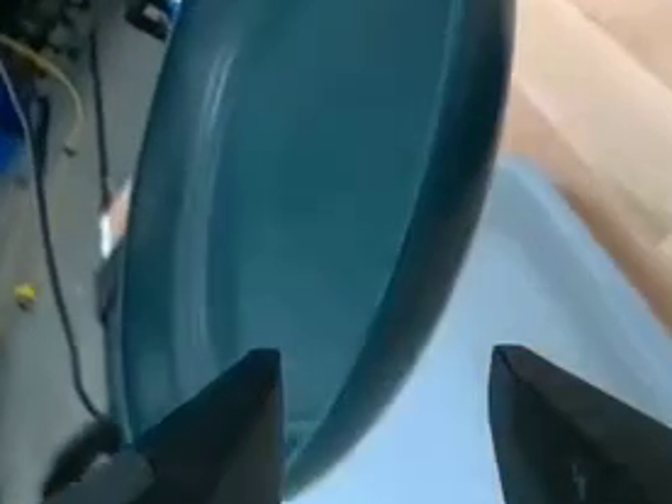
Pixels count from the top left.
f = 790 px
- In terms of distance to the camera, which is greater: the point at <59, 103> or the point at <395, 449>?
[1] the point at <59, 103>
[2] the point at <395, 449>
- [1] the point at <59, 103>
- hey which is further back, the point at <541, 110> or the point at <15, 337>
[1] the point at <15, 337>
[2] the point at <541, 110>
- [1] the point at <15, 337>
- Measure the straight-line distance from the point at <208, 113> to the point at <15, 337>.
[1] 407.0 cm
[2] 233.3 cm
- [1] 407.0 cm
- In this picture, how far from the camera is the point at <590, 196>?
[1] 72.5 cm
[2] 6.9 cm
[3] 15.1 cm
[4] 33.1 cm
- [4] 33.1 cm
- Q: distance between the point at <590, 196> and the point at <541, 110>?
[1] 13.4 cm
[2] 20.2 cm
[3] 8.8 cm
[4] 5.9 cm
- [4] 5.9 cm
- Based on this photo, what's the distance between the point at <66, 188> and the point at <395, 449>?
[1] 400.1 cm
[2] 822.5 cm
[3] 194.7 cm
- [1] 400.1 cm
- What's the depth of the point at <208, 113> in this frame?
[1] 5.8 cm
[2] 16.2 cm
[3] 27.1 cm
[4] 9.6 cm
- [3] 27.1 cm
